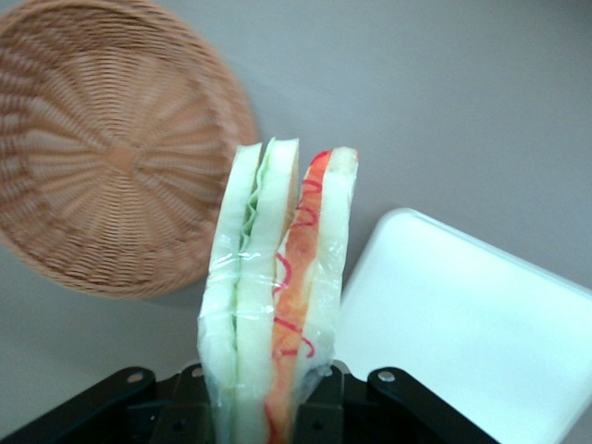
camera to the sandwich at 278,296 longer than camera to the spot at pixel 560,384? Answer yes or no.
no

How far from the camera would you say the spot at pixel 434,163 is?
40.4 centimeters

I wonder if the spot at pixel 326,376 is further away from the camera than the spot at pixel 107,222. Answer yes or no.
no

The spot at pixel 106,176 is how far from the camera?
39.2 centimeters

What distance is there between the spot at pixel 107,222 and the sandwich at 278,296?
36.4 centimeters

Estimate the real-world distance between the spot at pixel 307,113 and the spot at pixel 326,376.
32.1 centimeters

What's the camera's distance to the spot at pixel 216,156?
38.7 centimeters

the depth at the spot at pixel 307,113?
38.6 centimeters

